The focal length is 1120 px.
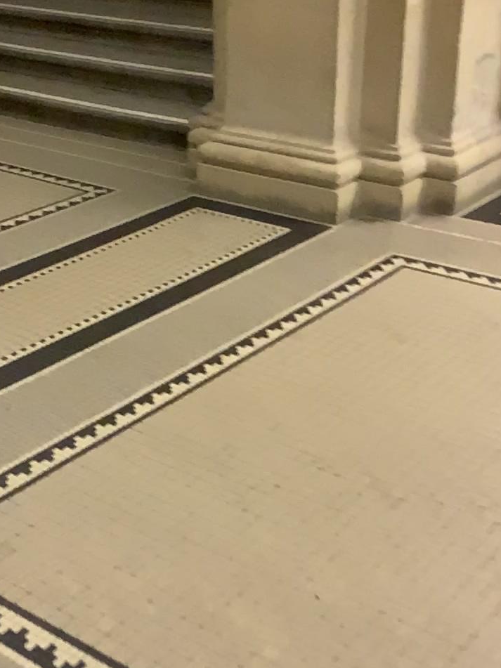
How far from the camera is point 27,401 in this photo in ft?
10.2

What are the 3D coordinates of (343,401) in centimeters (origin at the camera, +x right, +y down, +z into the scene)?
(26, 19, 311)

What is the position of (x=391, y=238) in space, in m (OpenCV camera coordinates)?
(0.54, -0.37, 4.34)

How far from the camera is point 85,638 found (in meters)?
2.21

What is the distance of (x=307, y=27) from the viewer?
4399mm

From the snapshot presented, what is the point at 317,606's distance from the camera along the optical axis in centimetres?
230

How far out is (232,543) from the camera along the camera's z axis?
250 cm

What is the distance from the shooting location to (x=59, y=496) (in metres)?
2.67

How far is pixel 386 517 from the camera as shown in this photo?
8.55 ft

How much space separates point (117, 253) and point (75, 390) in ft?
3.67

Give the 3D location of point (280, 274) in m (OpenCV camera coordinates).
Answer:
(0.11, -0.21, 3.98)

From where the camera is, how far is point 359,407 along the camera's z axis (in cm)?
308

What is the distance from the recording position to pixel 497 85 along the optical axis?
183 inches
